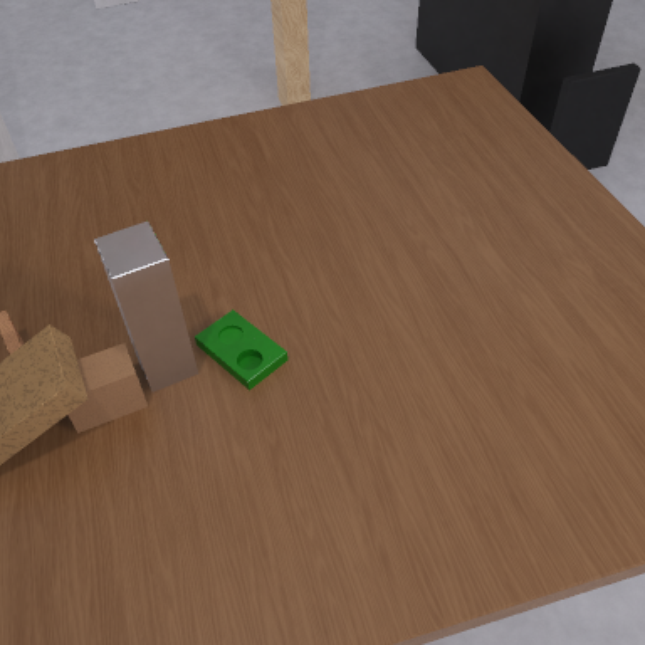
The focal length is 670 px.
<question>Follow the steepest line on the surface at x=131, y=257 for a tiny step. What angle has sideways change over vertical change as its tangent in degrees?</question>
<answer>90 degrees</answer>
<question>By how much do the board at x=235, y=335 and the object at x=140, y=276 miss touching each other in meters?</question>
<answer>0.012 m</answer>
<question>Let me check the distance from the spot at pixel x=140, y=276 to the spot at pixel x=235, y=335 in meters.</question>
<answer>0.167 m</answer>
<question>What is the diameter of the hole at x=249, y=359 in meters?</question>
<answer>0.027 m</answer>
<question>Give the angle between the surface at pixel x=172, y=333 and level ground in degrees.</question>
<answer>90 degrees</answer>
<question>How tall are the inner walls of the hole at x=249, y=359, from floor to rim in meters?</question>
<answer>0.011 m</answer>
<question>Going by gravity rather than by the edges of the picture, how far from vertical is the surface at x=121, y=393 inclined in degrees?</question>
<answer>0 degrees</answer>
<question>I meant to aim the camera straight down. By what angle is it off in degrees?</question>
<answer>42 degrees</answer>
